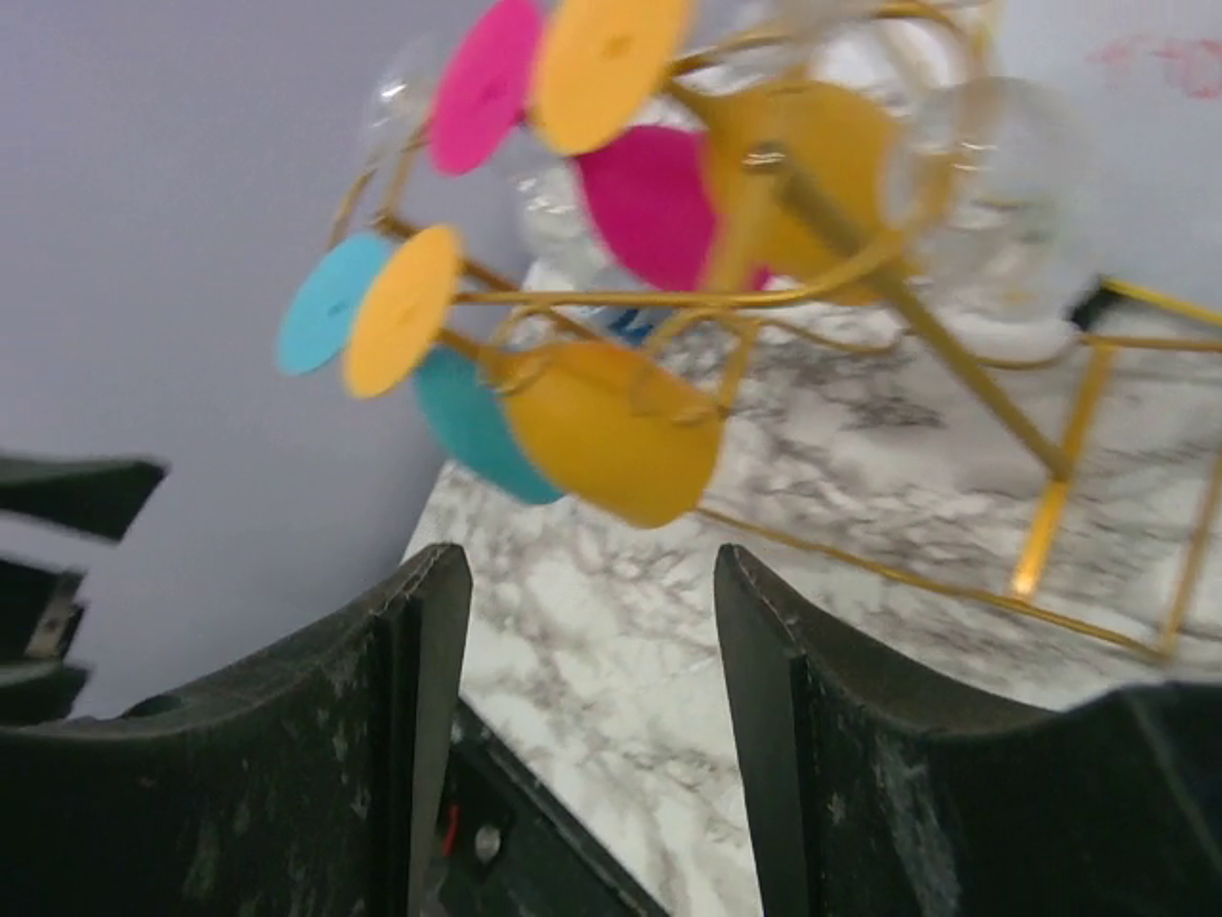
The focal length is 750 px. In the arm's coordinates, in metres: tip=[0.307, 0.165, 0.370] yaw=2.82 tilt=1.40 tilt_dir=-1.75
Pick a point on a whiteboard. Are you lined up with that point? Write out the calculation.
Whiteboard: pixel (1135, 65)
Spot straight below the gripper: (1067, 731)
Gap right in the picture ~ 0.134 m
Gap up in the picture ~ 0.279 m
Picture right, in the arm's axes = (cos(yaw), sin(yaw)) = (cos(2.82), sin(2.82)) = (-0.949, 0.316)
Picture up, in the arm's axes = (-sin(yaw), cos(yaw)) = (-0.316, -0.949)
Move = gap right * picture right + gap up * picture up = 0.134 * (-0.949, 0.316) + 0.279 * (-0.316, -0.949) = (-0.215, -0.222) m
Goal = tip + move = (0.307, 0.165) + (-0.215, -0.222) = (0.092, -0.057) m
Length of the move = sqrt((-0.215)**2 + (-0.222)**2) = 0.309 m
Lined up (within 0.02 m)? 0.309 >= 0.02, so no
